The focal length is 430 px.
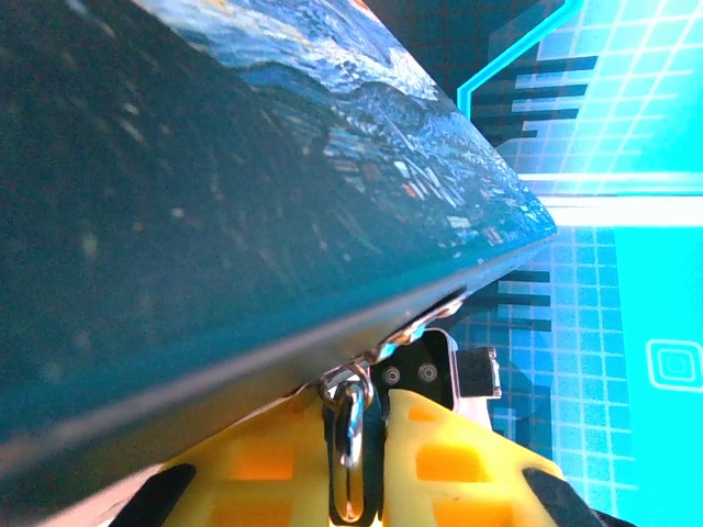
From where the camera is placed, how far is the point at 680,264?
0.693 m

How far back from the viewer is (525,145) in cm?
64.1

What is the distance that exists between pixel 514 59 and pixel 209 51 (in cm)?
52.8

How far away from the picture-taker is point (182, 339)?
0.044 m

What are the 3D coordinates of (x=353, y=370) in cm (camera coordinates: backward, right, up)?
(-8.3, 0.0, -2.1)

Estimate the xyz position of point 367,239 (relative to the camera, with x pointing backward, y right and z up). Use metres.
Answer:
(-0.070, 0.003, 0.004)

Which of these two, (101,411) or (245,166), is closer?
(101,411)

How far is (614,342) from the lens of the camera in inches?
26.62

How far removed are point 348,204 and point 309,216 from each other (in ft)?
0.033

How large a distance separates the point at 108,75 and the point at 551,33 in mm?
534

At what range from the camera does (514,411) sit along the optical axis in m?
0.673

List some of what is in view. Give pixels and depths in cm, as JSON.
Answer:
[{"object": "padlock", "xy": [348, 448], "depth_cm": 6.8}, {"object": "tin", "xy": [220, 219], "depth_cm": 5.4}]

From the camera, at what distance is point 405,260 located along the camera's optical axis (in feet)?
0.242

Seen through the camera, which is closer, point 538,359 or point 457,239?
point 457,239

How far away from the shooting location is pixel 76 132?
4.7 cm

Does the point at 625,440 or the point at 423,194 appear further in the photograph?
the point at 625,440

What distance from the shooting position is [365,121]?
0.093m
